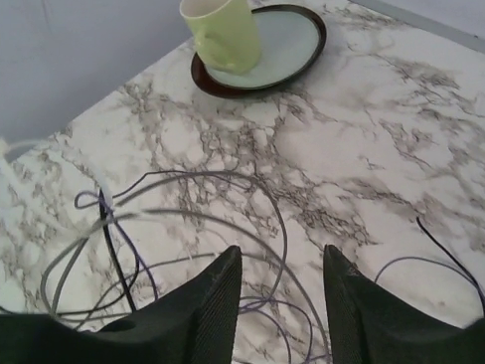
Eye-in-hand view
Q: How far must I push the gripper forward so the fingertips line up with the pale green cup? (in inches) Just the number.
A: 15.5
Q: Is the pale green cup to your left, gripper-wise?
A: Yes
